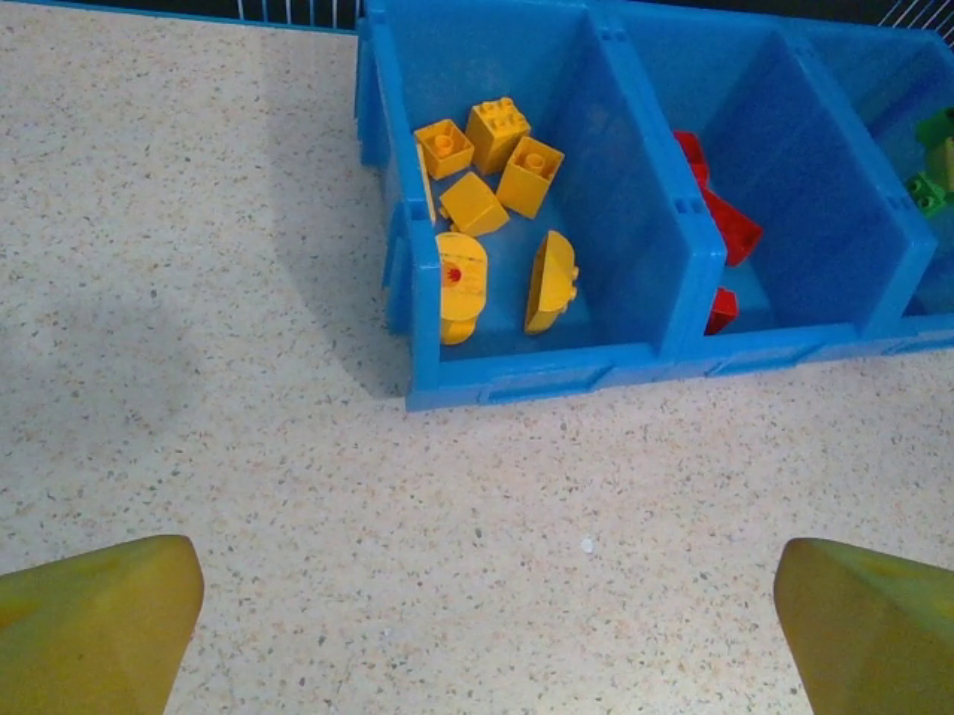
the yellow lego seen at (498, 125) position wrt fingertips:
Right by 7 mm, up by 33 mm and forward by 361 mm
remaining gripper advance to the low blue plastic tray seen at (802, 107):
366 mm
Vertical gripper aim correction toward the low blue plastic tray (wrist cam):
Up
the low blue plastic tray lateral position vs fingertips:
Right by 216 mm
